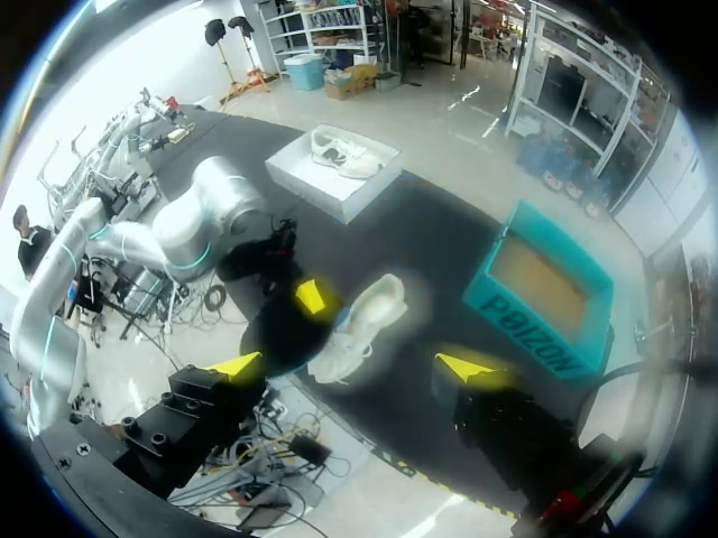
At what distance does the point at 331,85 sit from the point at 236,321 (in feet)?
9.83

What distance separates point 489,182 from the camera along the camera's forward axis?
5.639 feet

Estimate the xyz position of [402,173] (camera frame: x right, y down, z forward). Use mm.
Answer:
(175, -341, 758)

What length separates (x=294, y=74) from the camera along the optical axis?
2671 millimetres

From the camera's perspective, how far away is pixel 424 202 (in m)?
0.69

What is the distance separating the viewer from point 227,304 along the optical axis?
1474mm

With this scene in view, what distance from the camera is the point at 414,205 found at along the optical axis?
0.69 m

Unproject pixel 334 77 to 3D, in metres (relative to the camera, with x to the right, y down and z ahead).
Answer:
(-0.209, -2.447, 2.245)

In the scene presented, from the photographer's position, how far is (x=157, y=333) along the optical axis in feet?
4.67

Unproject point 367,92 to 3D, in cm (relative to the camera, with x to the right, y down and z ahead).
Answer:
(22.5, -252.6, 263.4)

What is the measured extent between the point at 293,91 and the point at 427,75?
2321 millimetres

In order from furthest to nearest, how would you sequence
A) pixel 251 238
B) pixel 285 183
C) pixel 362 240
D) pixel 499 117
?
pixel 499 117, pixel 285 183, pixel 362 240, pixel 251 238

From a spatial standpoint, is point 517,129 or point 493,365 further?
point 517,129

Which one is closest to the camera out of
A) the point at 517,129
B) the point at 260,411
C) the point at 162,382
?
the point at 260,411

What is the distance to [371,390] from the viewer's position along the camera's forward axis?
0.49 meters

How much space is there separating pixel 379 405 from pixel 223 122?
5.851 ft

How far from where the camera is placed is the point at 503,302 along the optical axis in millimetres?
426

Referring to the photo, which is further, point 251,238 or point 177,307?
point 177,307

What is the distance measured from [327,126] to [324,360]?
80.9cm

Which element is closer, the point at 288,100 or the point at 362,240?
the point at 362,240

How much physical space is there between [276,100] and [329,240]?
3.64 m

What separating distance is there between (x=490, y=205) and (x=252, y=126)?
1792 mm

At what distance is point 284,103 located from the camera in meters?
2.78
